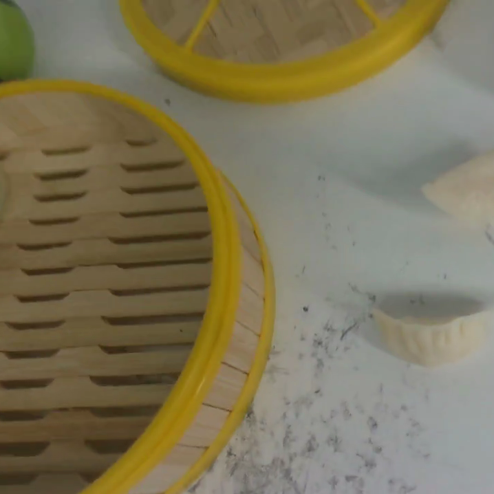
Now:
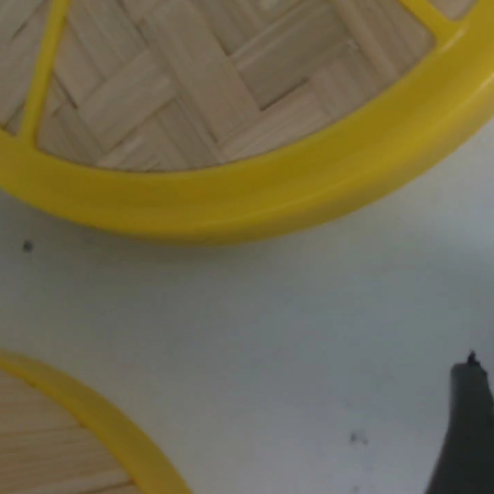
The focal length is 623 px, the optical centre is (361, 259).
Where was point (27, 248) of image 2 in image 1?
[167, 102]
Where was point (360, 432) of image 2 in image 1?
[322, 175]
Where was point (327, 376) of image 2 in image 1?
[312, 158]
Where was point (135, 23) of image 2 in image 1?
[249, 4]
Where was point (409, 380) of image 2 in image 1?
[348, 159]
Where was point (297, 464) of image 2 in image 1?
[295, 191]
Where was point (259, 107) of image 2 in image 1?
[300, 42]
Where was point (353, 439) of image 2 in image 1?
[319, 178]
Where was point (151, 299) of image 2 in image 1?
[232, 127]
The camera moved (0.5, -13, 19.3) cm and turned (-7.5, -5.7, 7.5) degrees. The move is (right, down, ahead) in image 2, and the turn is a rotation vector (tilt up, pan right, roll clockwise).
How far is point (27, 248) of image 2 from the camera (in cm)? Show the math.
Same point in image 1: (167, 102)
Lens distortion: small
Corrected for the turn = (167, 102) rotated by (7.5, 5.7, -7.5) degrees = (203, 41)
Parallax in y = 41 - 248 = -207 px
Pixels from centre = 41 - 259 = -218 px
Depth = (focal length * move down - pixels from centre * move ahead) / parallax = (623 * (-13) - (-218) * 19.3) / (-207) = (-8099 - (-4207.4)) / (-207) = -3891.6 / (-207) = 18.8 cm
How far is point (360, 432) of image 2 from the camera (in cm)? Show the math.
Same point in image 1: (322, 175)
Lens distortion: small
Corrected for the turn = (322, 175) rotated by (7.5, 5.7, -7.5) degrees = (367, 92)
Parallax in y = 92 - 432 = -340 px
Pixels from centre = 92 - 259 = -167 px
Depth = (focal length * move down - pixels from centre * move ahead) / parallax = (623 * (-13) - (-167) * 19.3) / (-340) = (-8099 - (-3223.1)) / (-340) = -4875.9 / (-340) = 14.3 cm
